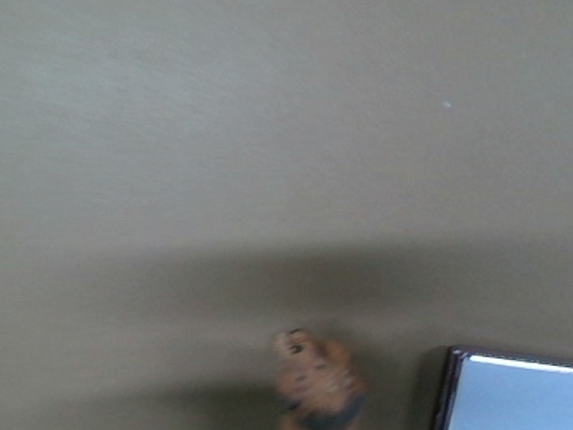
what is distance of pixel column 271, row 13 to the camera
A rough figure will do. Don't use digits. twenty-six centimetres
what is distance of pixel column 72, row 197 to the camera
A rough figure will do. Don't use digits. twenty-five centimetres
what is distance of pixel column 232, row 198 to the camera
A rough figure will do. Don't use digits. twenty-six centimetres
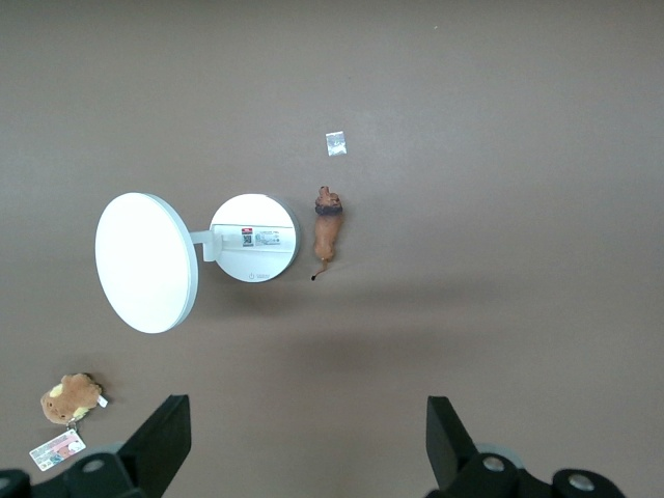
what is distance of the tag @ column 58, row 449 to the camera
A rough figure will do. Don't use digits. sixty-two centimetres
what is distance of pixel column 603, row 404 to the camera
A rough figure will do. Don't use digits. fifty-five centimetres
what is distance of the small white scrap @ column 336, row 144 to the camera
A rough figure will do. Don't use digits. fifty-four centimetres
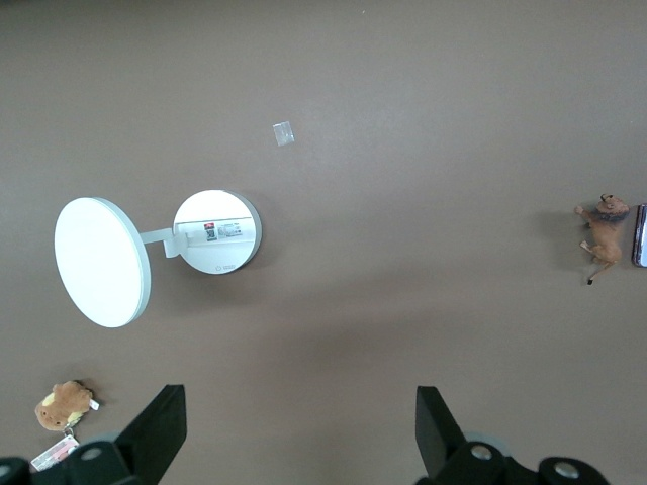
what is distance of the lion statue @ column 604, row 233 to the camera
A rough figure will do. Don't use digits. fifty centimetres
what is distance of pixel column 27, row 264 to the camera
A rough figure will do. Don't use digits. sixty centimetres
what is distance of pixel column 317, row 66 to the camera
A rough figure will do. Don't use digits. fifty-four centimetres
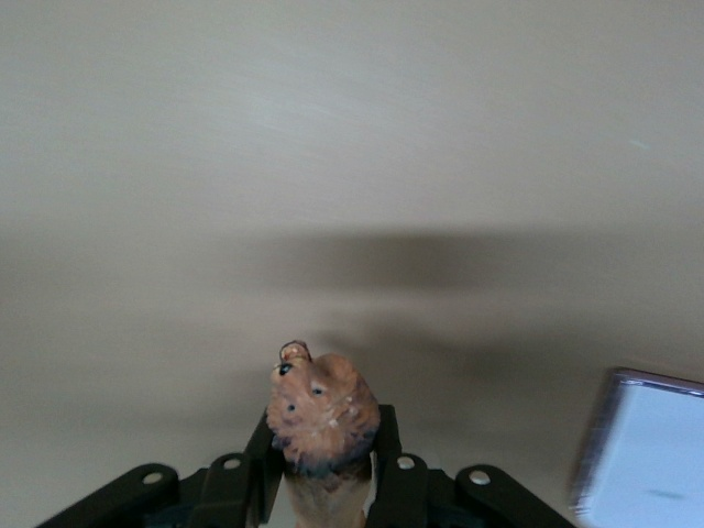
what is distance of the lion statue @ column 321, row 415 to the camera
A rough figure will do. Don't use digits. twelve centimetres
what is distance of pixel column 111, row 370 to the camera
A rough figure will do. Don't use digits. twenty-four centimetres
what is distance of pixel column 539, row 322 to the camera
A rough figure will do. Don't use digits. twenty-two centimetres
